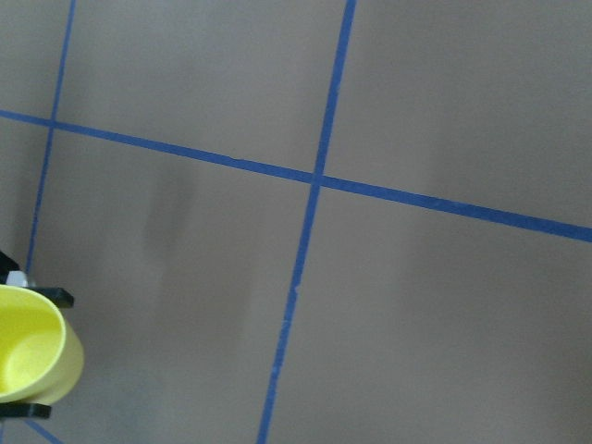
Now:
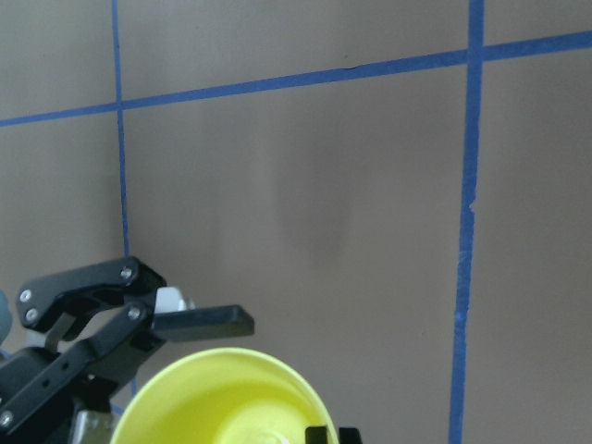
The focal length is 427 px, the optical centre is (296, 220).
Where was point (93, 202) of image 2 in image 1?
[11, 200]
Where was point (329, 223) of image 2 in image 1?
[198, 273]
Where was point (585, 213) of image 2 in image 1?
[362, 313]
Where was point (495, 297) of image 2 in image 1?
[298, 359]
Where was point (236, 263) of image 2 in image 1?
[121, 286]
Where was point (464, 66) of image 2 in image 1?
[309, 184]
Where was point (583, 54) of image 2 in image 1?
[381, 202]
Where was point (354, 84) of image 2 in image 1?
[236, 172]
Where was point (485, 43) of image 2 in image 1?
[324, 174]
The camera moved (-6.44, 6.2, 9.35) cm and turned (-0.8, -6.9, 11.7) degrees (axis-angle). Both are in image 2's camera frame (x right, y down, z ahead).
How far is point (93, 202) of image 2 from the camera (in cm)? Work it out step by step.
In image 1: (11, 200)
Lens distortion: small
Corrected for the turn = (11, 200) rotated by (0.8, 6.9, -11.7) degrees = (81, 245)
Disparity in y = 245 - 202 = 43 px
Pixels from centre = 245 - 220 = 25 px
Depth = (focal length * move down - pixels from centre * move ahead) / disparity = (427 * 6.2 - 25 * 9.35) / 43 = (2647.4 - 233.75) / 43 = 2413.65 / 43 = 56.1 cm
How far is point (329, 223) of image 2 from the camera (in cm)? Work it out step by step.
In image 1: (198, 273)
Lens distortion: small
Corrected for the turn = (198, 273) rotated by (0.8, 6.9, -11.7) degrees = (263, 279)
Disparity in x = 263 - 329 = -66 px
Pixels from centre = 263 - 296 = -33 px
Depth = (focal length * move right - pixels from centre * move ahead) / disparity = (427 * (-6.44) - (-33) * 9.35) / (-66) = (-2749.88 - (-308.55)) / (-66) = -2441.33 / (-66) = 37.0 cm
